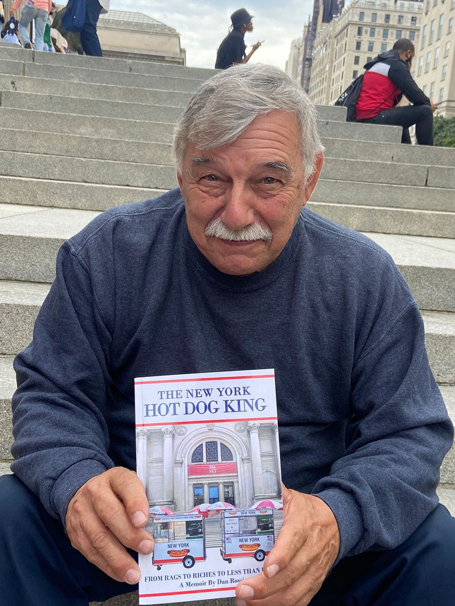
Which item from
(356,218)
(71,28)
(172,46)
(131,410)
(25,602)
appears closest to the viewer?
(25,602)

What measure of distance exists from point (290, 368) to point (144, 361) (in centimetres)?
39

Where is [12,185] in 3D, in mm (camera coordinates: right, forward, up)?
(-1556, 4066, 849)

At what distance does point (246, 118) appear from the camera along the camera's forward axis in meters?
1.35

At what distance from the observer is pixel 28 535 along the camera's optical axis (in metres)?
1.27

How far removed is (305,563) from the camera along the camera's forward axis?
47.4 inches

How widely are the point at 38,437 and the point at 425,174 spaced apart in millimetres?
5291

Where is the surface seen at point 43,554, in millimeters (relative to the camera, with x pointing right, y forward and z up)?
(-421, 1288, -578)

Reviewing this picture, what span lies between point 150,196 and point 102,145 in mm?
1249

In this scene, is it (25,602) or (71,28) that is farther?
(71,28)

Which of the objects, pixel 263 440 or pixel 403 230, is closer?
pixel 263 440

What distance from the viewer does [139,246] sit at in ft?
5.08

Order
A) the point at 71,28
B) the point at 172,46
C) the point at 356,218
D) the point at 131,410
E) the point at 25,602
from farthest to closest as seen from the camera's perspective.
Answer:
1. the point at 172,46
2. the point at 71,28
3. the point at 356,218
4. the point at 131,410
5. the point at 25,602

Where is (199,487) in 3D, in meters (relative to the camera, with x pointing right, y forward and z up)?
(-0.06, 1.24, -0.41)

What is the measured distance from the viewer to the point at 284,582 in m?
1.20

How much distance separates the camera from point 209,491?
1.24 metres

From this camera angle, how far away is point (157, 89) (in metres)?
7.68

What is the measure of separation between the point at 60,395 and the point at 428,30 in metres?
73.0

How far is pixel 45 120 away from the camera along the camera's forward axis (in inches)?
216

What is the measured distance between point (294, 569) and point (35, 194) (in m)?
3.54

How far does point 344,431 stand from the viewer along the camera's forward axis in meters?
1.65

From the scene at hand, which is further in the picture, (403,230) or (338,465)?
(403,230)

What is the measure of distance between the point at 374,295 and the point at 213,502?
68 centimetres
